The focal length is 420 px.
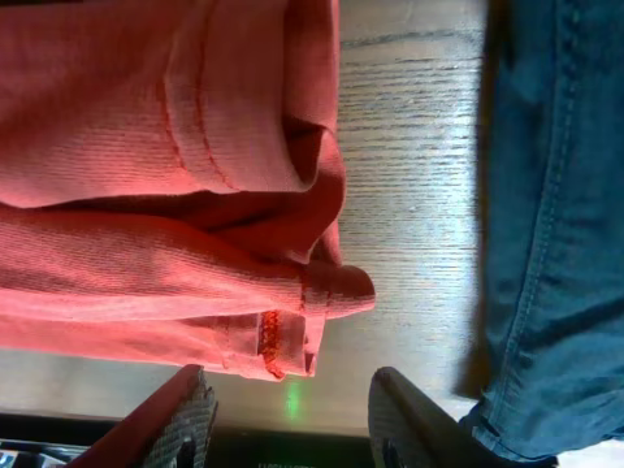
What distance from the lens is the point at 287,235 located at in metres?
0.100

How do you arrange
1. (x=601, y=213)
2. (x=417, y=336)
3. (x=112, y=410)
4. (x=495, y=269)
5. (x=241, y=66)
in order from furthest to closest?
(x=112, y=410)
(x=417, y=336)
(x=495, y=269)
(x=601, y=213)
(x=241, y=66)

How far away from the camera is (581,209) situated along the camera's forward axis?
0.089 m

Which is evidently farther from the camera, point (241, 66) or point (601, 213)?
point (601, 213)

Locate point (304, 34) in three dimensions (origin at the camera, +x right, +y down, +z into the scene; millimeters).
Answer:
(-1, -34, 72)

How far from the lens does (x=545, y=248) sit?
102 mm

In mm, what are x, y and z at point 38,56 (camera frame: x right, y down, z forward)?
(-51, -33, 76)

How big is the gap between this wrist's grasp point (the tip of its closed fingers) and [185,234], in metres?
0.042

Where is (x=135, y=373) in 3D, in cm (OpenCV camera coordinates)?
(-10.7, 8.5, 24.9)

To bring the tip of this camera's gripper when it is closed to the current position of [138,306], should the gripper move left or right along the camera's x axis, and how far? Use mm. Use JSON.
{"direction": "left", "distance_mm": 43}

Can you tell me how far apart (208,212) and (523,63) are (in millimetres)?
72

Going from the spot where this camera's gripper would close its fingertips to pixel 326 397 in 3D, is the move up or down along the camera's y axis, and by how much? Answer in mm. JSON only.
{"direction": "down", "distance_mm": 63}

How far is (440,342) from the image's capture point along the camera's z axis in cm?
18.8

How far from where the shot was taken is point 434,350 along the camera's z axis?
0.194 metres

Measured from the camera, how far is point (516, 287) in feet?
0.388

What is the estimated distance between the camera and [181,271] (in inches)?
3.97

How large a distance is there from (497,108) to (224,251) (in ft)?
0.221

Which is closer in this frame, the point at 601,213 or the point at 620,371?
the point at 601,213

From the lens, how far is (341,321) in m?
0.180

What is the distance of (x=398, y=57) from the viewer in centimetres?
9.0

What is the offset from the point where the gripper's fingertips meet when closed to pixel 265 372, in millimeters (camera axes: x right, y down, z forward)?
(-13, 22, 76)

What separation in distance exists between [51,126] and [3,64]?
0.015 m

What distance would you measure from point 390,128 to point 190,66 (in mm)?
53

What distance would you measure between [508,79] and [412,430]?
0.215ft

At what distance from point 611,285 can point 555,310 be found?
0.017 meters

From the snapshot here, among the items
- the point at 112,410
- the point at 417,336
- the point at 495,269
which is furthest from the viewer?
the point at 112,410

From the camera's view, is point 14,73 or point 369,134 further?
point 369,134
